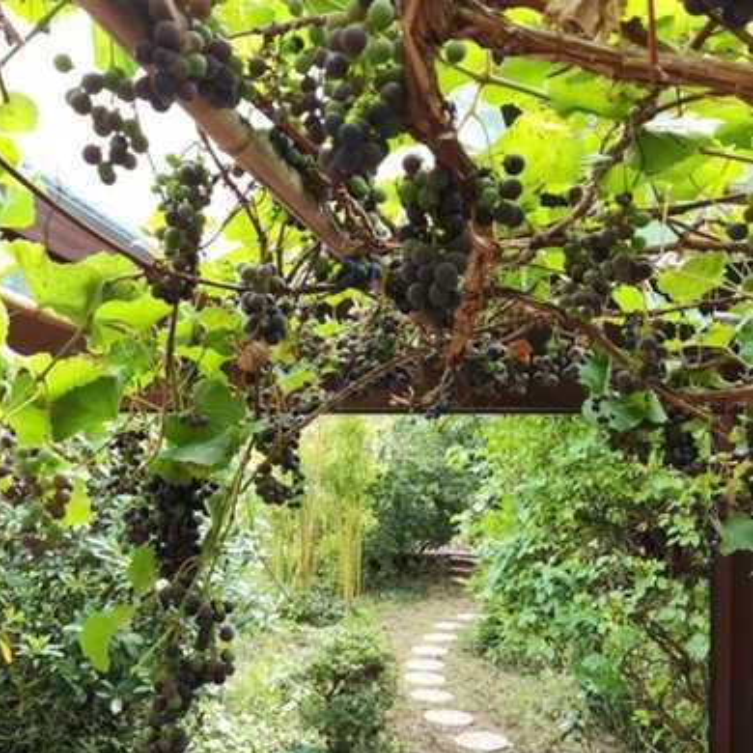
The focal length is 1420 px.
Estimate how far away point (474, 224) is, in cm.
137.5
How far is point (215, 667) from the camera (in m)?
1.586
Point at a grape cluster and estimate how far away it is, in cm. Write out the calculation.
Location: (182, 609)
Edges: (172, 483), (188, 746)
Size in pixels = sqrt((188 - 172)^2 + (746 - 483)^2) = 263 px
True size ≈ 29.9 cm
Distance = focal length * true size / size in pixels = 1420 * 29.9 / 263 = 161.4 cm
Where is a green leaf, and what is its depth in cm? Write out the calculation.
Location: (68, 278)
Edges: (20, 267), (130, 273)
Size in pixels = sqrt((130 - 20)^2 + (273 - 267)^2) = 110 px
True size ≈ 12.2 cm
Distance = focal length * true size / size in pixels = 1420 * 12.2 / 110 = 157.5 cm
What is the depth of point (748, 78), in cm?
132.0
